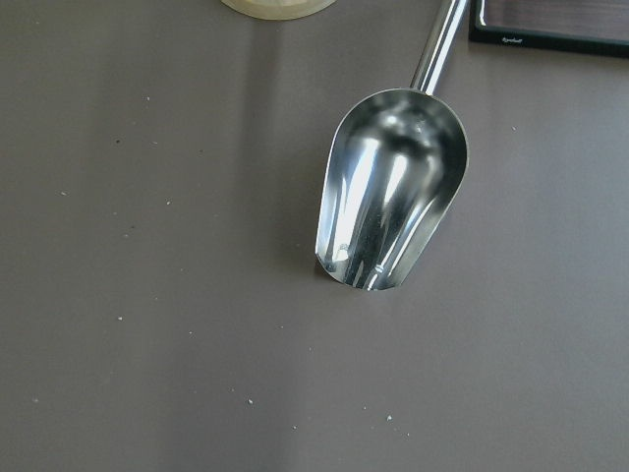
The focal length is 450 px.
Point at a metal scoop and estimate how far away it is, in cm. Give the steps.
Position in the image: (398, 154)
Edges: (342, 120), (466, 162)
Apparent size = √((466 - 342)² + (162 - 120)²) = 131 px
Real size ≈ 9.4 cm
Distance = focal length × real size / apparent size = 450 × 9.4 / 131 = 32.3 cm
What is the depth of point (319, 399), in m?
0.337
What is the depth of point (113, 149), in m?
0.372
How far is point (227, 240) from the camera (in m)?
0.358
